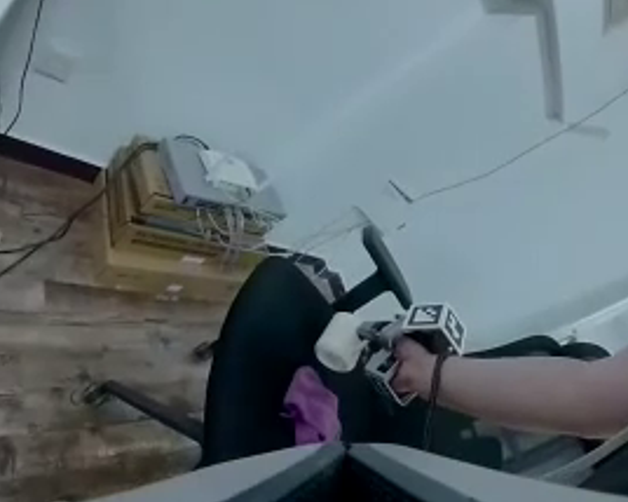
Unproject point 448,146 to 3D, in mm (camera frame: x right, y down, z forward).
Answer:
(556, -441, 1395)

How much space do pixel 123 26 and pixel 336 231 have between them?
45.50 inches

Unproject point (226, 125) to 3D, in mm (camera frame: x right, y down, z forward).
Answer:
(-278, -396, 1084)

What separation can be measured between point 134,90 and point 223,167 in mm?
330

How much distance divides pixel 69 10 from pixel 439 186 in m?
1.501

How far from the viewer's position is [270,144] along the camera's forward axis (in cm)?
119.9

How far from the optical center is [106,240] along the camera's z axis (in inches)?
36.75

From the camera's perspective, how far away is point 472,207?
59.77 inches

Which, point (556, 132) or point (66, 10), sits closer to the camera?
point (66, 10)

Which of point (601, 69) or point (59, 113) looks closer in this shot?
point (59, 113)

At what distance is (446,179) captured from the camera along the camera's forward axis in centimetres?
155.9

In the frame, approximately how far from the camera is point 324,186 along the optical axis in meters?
1.415

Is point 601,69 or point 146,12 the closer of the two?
point 146,12

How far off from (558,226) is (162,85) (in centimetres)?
153.9

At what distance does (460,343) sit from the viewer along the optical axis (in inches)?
20.27

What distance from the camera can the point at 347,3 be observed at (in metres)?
0.851

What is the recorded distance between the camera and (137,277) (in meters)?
1.004

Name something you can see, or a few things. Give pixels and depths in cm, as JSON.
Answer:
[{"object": "cup", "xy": [333, 350], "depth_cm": 63.8}, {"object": "cloth", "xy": [312, 411], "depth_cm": 55.1}]
